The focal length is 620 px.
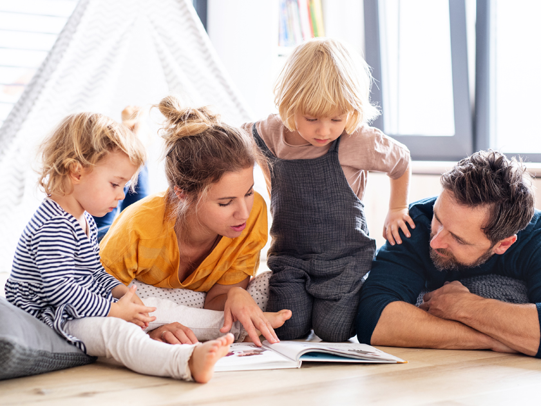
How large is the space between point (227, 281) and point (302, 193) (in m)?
0.30

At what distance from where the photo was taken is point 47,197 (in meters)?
1.31

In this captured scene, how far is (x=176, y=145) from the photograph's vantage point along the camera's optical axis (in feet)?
4.73

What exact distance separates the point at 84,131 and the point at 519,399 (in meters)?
0.98

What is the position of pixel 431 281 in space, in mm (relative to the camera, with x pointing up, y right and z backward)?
(-199, 407, -1578)

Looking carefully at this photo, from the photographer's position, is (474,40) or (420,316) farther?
(474,40)

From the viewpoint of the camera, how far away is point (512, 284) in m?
1.45

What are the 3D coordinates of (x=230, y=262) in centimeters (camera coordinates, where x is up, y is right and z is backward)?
(-15, -10, -157)

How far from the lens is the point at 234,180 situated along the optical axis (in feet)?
4.65

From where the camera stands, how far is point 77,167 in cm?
129

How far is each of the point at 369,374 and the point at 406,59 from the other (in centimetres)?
246

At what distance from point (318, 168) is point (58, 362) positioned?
792 mm

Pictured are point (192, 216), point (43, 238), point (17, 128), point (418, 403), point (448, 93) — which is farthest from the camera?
point (448, 93)

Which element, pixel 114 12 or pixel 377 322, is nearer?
pixel 377 322

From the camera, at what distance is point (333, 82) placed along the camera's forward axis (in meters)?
1.49

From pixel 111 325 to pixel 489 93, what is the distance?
2.39m

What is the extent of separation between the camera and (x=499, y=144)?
10.1ft

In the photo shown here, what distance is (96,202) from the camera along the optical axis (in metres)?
1.31

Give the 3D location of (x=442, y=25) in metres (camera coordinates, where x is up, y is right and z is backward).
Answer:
(0.90, 0.87, -3.17)

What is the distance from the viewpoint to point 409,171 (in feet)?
5.59

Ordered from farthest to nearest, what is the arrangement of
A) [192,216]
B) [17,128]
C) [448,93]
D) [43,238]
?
[448,93], [17,128], [192,216], [43,238]

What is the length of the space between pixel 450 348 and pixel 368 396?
416 millimetres

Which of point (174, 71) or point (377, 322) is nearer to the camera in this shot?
point (377, 322)
